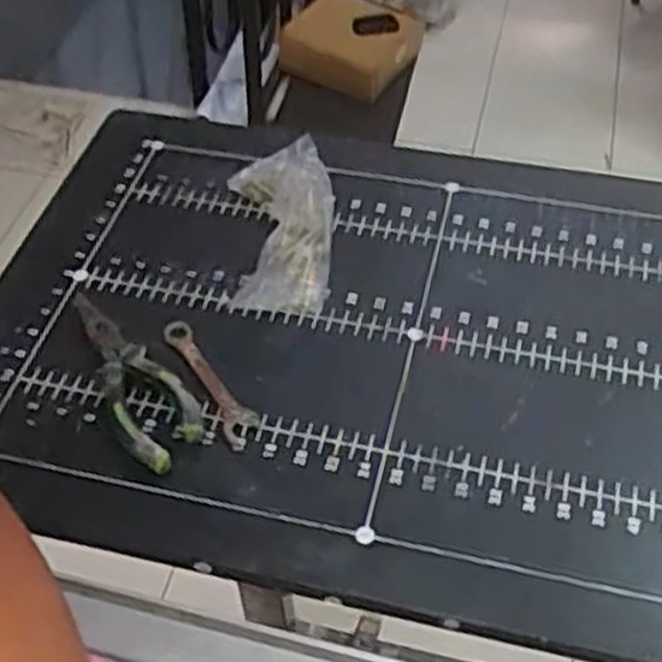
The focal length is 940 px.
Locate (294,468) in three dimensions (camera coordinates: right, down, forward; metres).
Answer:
(-0.023, 0.086, 0.582)

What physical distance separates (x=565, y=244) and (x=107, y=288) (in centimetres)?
34.6

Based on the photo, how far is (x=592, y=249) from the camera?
71.1cm

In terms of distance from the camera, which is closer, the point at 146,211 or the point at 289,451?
the point at 289,451

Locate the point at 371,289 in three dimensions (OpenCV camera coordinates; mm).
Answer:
(29, -30, 688)

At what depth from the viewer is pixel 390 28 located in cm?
262.3

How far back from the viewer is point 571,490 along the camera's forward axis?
568mm

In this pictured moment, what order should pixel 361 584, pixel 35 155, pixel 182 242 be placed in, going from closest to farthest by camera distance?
1. pixel 361 584
2. pixel 182 242
3. pixel 35 155

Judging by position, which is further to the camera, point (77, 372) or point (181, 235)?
point (181, 235)

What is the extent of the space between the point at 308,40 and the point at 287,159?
205.7 centimetres

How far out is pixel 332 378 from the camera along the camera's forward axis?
63.1 cm

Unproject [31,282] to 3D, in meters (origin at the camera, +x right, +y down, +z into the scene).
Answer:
(-0.222, -0.036, 0.693)

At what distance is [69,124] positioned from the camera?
2.556 metres

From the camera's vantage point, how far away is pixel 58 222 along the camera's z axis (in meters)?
0.743

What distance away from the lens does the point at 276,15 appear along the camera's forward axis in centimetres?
259.7

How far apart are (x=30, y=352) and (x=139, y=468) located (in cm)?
13.9

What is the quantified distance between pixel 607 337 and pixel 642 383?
1.56 inches

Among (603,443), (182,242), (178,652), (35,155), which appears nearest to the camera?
(178,652)

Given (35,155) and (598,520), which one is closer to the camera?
(598,520)

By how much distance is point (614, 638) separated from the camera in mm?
502

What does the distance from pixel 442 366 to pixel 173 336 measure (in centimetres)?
18.7

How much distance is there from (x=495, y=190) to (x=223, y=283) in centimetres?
23.8

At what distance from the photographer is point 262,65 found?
2491 millimetres
